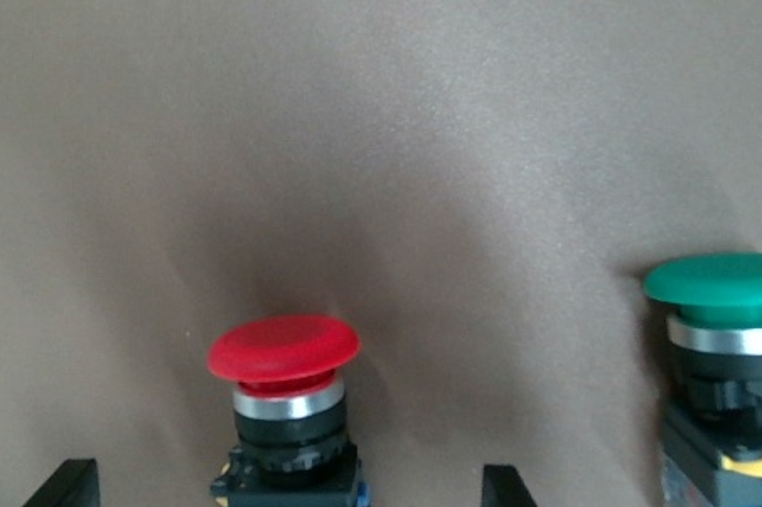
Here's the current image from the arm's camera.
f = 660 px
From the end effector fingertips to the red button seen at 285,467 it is 0.6 cm.
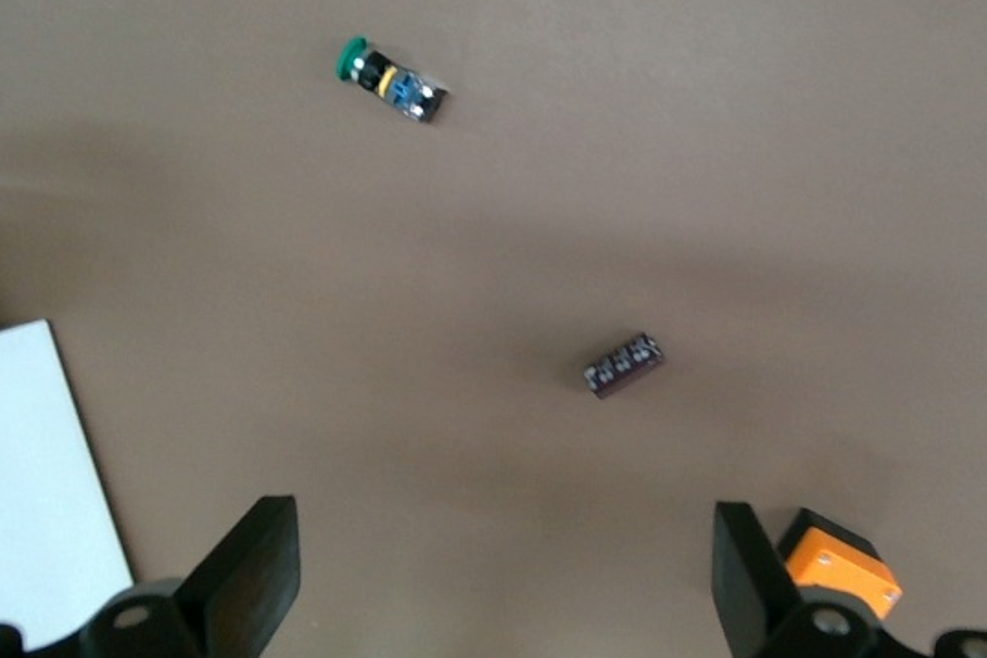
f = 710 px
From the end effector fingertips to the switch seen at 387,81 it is 43.8 cm.
